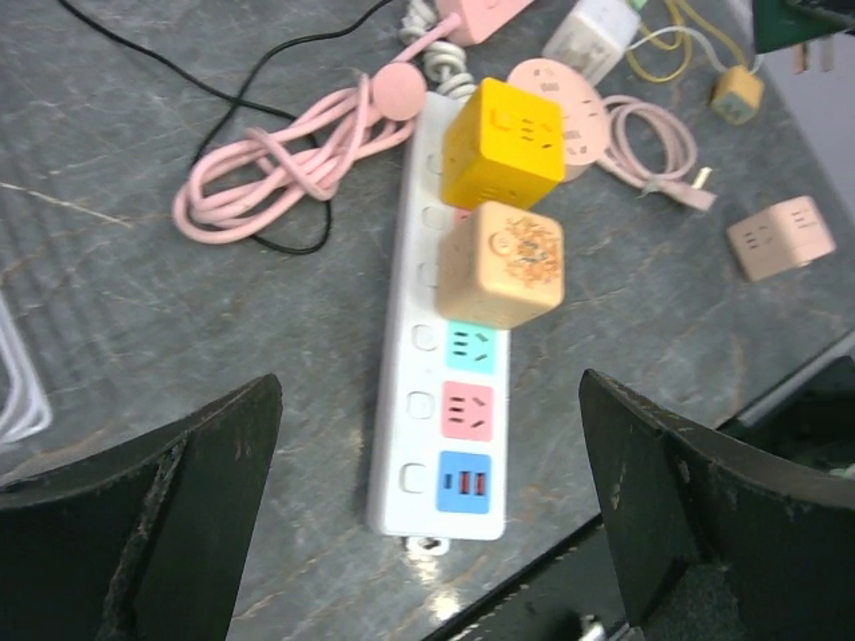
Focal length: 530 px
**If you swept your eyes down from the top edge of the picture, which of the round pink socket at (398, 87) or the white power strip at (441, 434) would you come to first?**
the round pink socket

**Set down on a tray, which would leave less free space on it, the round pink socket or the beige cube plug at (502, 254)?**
the beige cube plug

